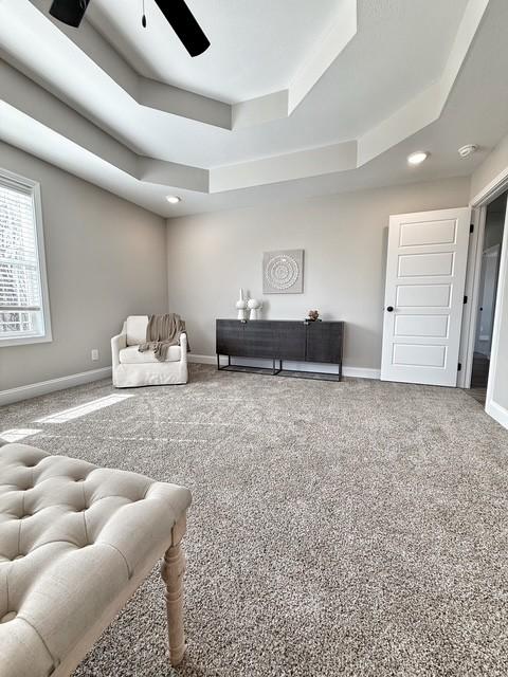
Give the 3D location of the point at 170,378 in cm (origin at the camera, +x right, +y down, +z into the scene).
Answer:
(-102, 49, 350)

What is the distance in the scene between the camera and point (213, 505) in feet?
4.57

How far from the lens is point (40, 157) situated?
2943 mm

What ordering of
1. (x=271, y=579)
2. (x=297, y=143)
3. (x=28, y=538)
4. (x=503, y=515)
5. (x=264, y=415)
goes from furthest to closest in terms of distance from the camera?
1. (x=297, y=143)
2. (x=264, y=415)
3. (x=503, y=515)
4. (x=271, y=579)
5. (x=28, y=538)

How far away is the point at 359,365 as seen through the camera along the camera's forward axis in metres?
3.93

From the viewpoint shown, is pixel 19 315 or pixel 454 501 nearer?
pixel 454 501

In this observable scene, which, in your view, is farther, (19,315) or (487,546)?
(19,315)

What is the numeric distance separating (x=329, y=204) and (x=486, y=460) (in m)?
3.35

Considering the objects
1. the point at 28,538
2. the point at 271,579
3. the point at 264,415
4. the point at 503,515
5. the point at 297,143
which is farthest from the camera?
the point at 297,143

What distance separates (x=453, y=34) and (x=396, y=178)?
5.25 feet

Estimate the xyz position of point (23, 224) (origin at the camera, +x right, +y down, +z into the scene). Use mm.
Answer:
(-2348, -1161, 2920)

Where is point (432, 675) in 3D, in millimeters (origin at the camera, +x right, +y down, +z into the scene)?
(468, 884, 751)

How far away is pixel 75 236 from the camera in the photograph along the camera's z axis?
340 cm

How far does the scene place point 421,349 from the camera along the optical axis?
3475 mm

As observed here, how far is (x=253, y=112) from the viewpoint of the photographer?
273 cm

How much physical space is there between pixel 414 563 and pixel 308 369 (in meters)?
3.10

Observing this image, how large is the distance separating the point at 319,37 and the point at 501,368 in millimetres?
2959

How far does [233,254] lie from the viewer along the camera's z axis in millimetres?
4465

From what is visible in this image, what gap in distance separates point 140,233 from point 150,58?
235 cm

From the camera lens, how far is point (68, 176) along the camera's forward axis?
329cm

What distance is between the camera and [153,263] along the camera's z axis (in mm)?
4633

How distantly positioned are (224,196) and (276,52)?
179 cm

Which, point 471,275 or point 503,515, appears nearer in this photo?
point 503,515
